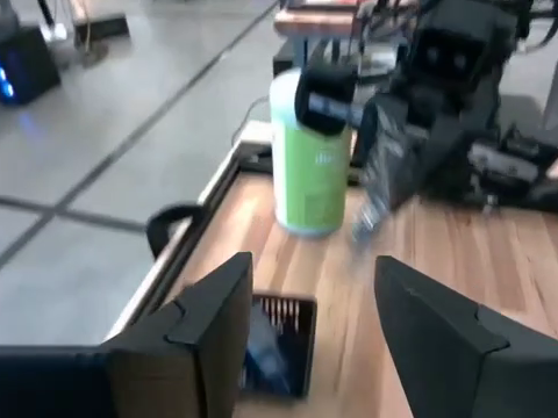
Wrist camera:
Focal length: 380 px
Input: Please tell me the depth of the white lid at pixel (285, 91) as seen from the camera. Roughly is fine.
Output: ~45 cm
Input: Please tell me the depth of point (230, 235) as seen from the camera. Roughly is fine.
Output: ~57 cm
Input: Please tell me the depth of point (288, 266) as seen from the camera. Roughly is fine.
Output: ~52 cm
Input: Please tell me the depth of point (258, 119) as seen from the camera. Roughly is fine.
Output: ~267 cm
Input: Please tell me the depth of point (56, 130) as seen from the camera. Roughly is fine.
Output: ~267 cm
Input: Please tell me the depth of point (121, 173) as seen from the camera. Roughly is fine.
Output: ~223 cm
